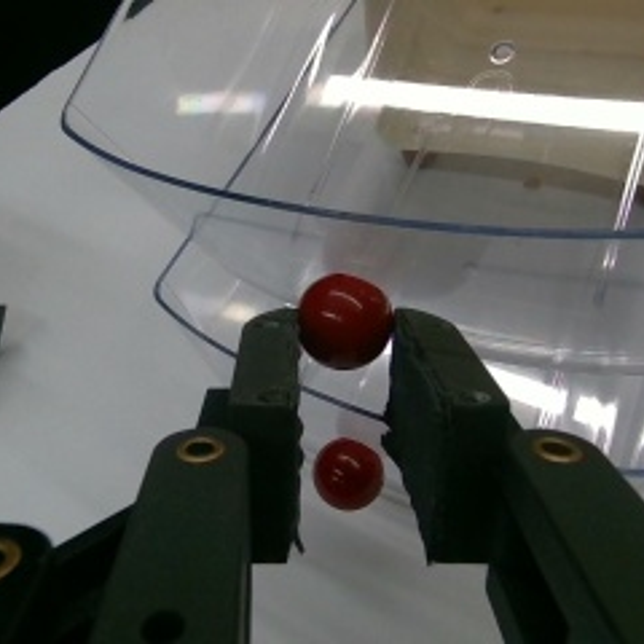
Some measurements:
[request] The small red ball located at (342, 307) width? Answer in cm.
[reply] Roughly 1.7 cm.
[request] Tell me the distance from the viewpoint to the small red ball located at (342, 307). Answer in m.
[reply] I'd say 0.101 m.
